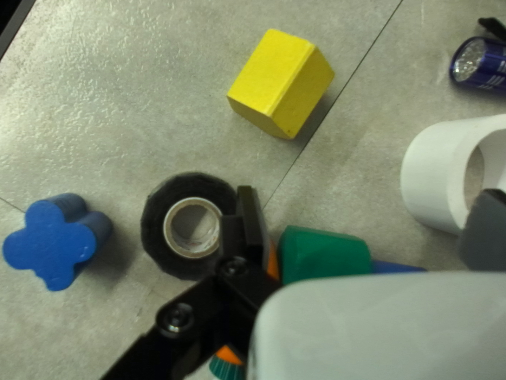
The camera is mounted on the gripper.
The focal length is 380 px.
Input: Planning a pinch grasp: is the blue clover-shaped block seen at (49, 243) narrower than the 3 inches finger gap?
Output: Yes
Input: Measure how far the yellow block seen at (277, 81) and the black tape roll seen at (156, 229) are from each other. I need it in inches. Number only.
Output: 4
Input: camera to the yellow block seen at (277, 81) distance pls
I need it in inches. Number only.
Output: 7
